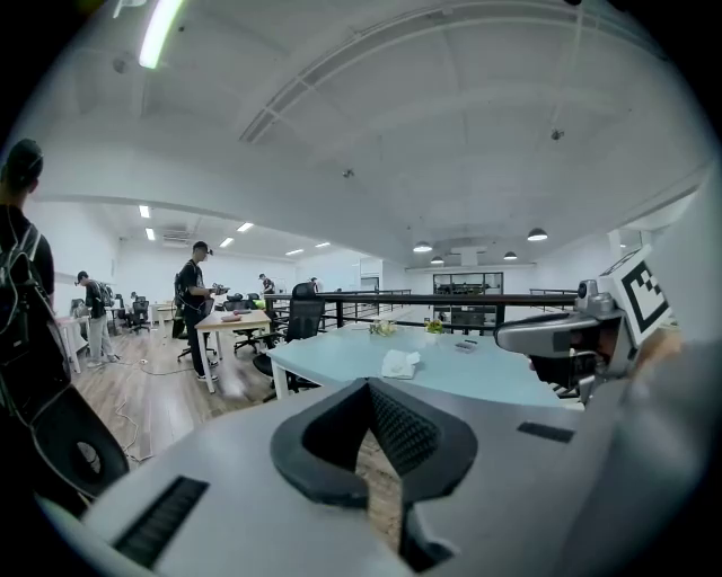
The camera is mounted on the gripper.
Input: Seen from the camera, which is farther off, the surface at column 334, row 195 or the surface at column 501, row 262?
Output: The surface at column 501, row 262
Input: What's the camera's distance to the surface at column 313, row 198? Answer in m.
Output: Around 2.96 m
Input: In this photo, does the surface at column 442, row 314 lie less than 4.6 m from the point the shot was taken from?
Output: Nope
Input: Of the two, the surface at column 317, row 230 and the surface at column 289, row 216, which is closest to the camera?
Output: The surface at column 289, row 216
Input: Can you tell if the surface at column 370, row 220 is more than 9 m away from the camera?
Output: Nope
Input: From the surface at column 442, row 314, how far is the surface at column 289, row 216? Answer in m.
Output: Around 7.18 m
